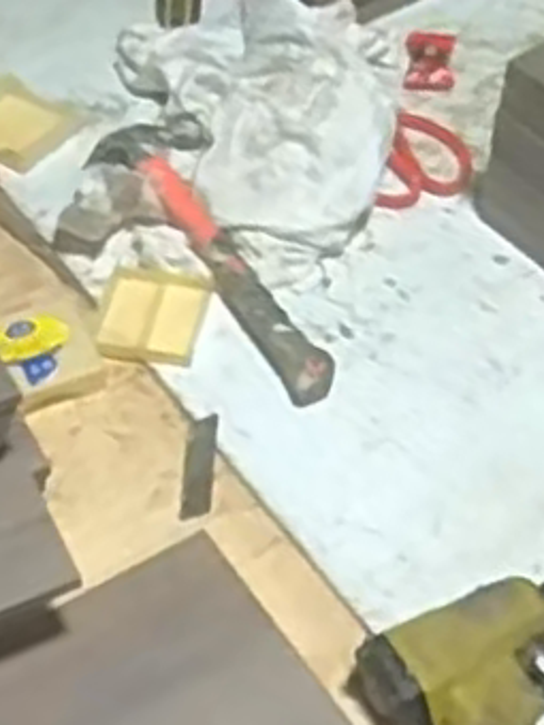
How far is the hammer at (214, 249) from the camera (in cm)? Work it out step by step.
Opposite edges: (114, 131), (333, 382)
True size across the view ≈ 21.5 cm
Size in the image = √((333 − 114)² + (382 − 131)²) = 333 px
Focal length ≈ 1300 px
Distance from the camera = focal length × true size ÷ size in the image = 1300 × 21.5 ÷ 333 = 83.9 cm
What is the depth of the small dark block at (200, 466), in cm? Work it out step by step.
Opposite edges: (204, 418), (193, 518)
True size across the view ≈ 5.8 cm
Size in the image = √((204 − 193)² + (518 − 418)²) = 101 px
Distance from the camera = focal length × true size ÷ size in the image = 1300 × 5.8 ÷ 101 = 74.7 cm
